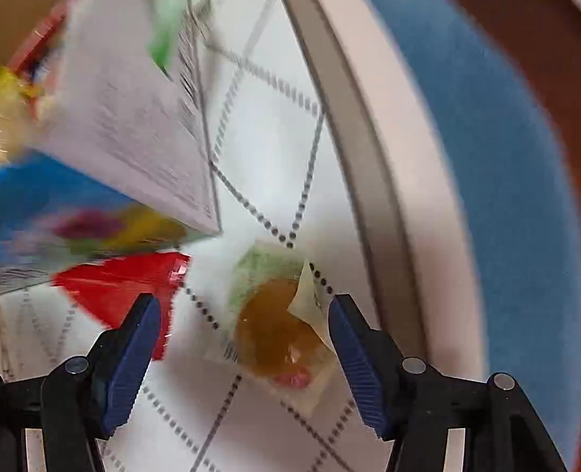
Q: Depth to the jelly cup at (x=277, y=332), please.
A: Depth: 0.14 m.
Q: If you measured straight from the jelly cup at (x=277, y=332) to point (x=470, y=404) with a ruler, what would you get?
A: Close to 0.09 m.
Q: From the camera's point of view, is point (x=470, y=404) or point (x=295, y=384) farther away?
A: Point (x=295, y=384) lies farther out.
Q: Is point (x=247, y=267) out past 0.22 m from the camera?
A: No.
